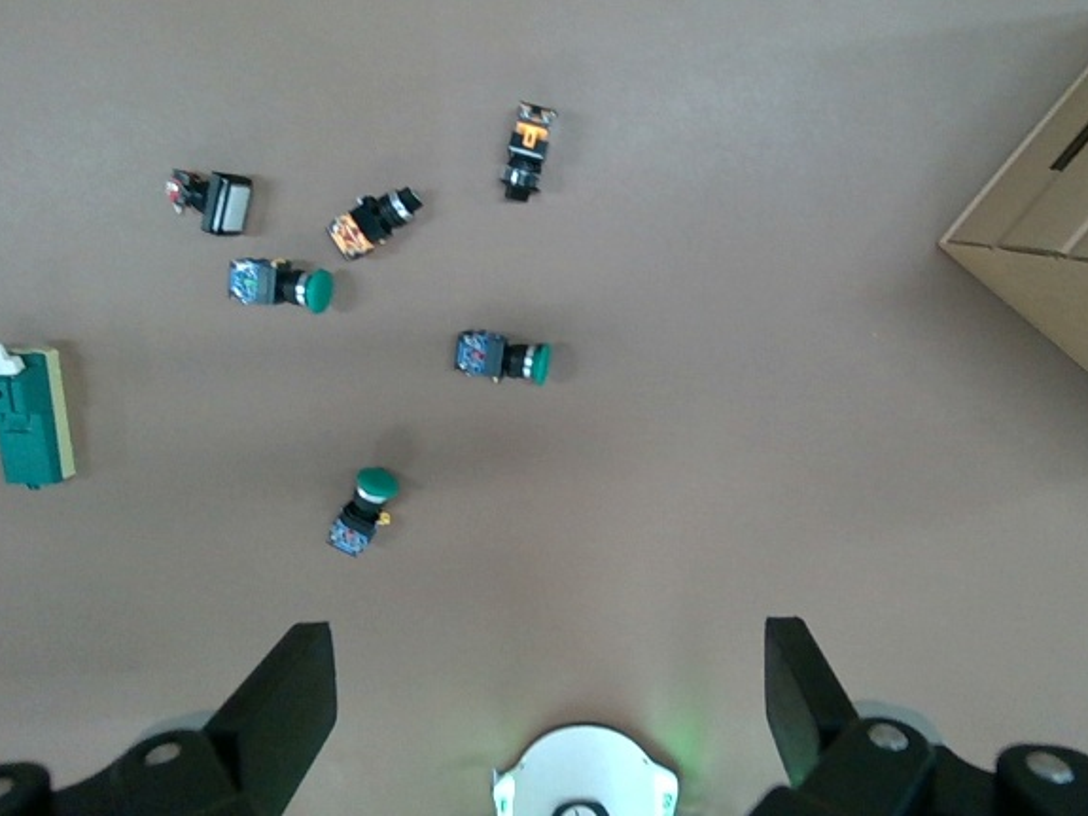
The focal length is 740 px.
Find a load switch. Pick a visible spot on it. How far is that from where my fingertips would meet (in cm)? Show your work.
Where the fingertips would meet: pixel (550, 631), depth: about 16.4 cm
Load switch: pixel (33, 415), depth: about 63.2 cm
Forward = object depth - fingertip depth = 63.2 - 16.4 = 46.8 cm
Right of the fingertips: about -48.2 cm
Down from the fingertips: about -1.5 cm
Straight-line distance = sqrt(forward^2 + right^2 + down^2) = sqrt(46.8^2 + (-48.2)^2 + (-1.5)^2) = 67.2 cm
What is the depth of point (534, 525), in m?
0.691
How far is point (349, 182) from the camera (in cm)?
62.0
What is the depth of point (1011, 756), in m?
0.099
